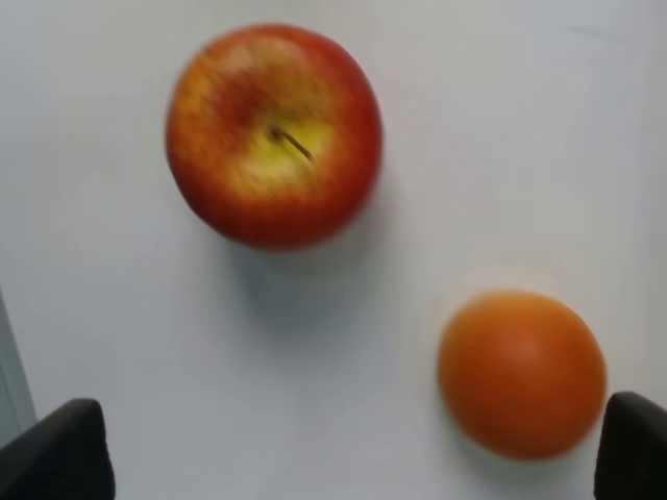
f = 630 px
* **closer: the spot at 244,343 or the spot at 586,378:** the spot at 586,378
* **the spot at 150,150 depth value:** 27.7 cm
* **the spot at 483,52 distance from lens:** 26.5 cm
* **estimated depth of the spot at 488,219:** 27.3 cm
